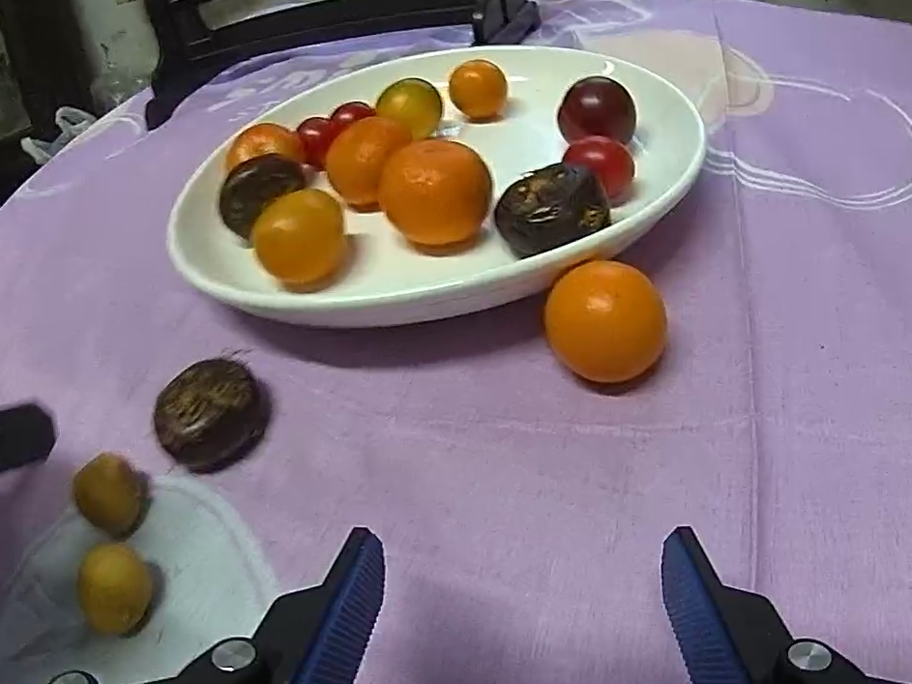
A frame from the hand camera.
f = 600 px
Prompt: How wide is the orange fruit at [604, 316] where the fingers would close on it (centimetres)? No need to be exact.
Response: It measures about 4 centimetres.

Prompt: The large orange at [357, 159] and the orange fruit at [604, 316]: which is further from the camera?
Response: I think the large orange.

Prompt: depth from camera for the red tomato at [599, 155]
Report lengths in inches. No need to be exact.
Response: About 9 inches from the camera.

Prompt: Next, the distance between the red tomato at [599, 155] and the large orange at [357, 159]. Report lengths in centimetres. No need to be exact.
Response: Around 11 centimetres, point to point.

